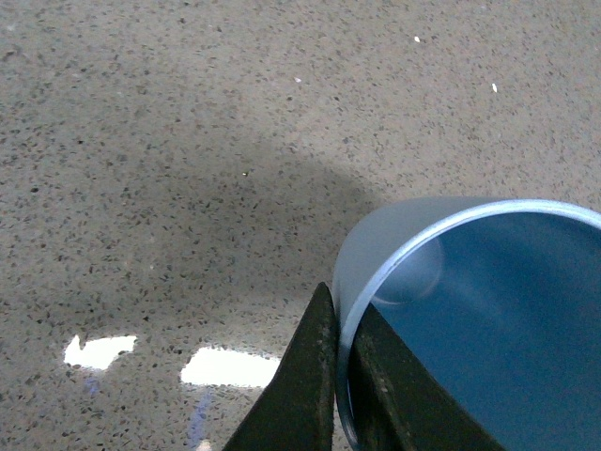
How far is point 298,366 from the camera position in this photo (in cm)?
7.0

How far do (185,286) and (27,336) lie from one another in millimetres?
66

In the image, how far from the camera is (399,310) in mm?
173

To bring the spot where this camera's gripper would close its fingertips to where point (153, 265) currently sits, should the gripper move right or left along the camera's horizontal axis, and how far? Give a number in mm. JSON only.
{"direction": "left", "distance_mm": 78}

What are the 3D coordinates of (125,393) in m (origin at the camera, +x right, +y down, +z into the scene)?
(-0.078, 0.072, 0.165)

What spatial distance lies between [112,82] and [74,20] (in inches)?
1.25

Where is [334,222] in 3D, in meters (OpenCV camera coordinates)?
(0.019, -0.005, 0.209)

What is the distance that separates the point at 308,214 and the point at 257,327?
0.065 meters

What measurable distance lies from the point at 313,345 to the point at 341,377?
0.047 ft

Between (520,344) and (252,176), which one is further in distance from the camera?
(252,176)

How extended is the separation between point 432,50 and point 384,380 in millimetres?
240

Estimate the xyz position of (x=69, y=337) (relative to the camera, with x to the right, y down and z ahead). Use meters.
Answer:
(-0.099, 0.046, 0.159)

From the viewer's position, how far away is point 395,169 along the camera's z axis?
226mm

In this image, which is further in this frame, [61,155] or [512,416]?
[61,155]

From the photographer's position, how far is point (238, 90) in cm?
19.5

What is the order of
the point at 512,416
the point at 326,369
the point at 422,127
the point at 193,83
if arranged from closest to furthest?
the point at 326,369
the point at 512,416
the point at 193,83
the point at 422,127

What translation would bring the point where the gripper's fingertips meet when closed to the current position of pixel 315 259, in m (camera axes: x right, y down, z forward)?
(-0.002, -0.003, 0.101)

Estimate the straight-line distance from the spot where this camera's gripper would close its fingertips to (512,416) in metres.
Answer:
0.069

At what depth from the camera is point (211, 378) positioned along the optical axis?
0.587ft

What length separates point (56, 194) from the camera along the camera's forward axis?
6.36 inches

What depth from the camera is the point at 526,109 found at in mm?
269

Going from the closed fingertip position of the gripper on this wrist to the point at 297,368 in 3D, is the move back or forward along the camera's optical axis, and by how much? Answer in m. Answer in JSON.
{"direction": "back", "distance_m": 0.033}

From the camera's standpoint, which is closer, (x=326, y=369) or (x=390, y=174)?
(x=326, y=369)

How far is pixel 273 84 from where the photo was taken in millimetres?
202

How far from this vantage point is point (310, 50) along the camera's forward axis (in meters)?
0.212

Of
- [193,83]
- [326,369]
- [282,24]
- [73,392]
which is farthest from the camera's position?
[282,24]

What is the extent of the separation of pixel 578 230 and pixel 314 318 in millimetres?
66
